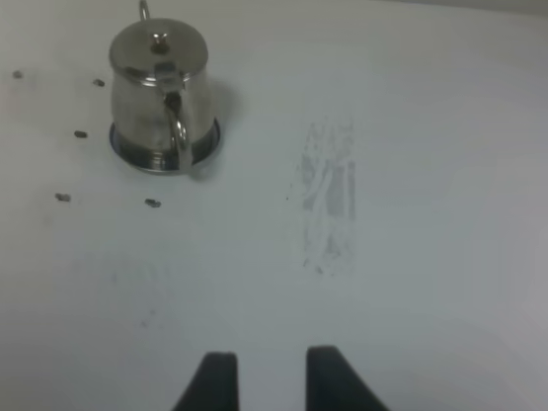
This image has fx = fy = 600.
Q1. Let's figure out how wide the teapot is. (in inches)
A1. 2.8

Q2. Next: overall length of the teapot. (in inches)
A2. 4.6

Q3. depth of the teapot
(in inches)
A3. 16.8

